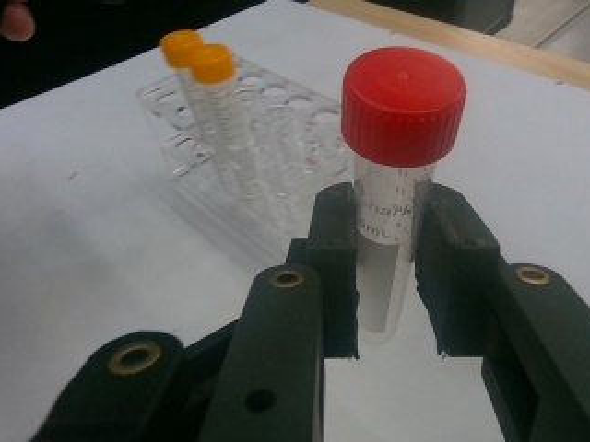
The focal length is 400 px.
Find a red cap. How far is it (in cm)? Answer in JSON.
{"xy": [404, 87], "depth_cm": 6.0}
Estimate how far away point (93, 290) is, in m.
0.246
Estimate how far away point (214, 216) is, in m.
0.285
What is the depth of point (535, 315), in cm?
6.2
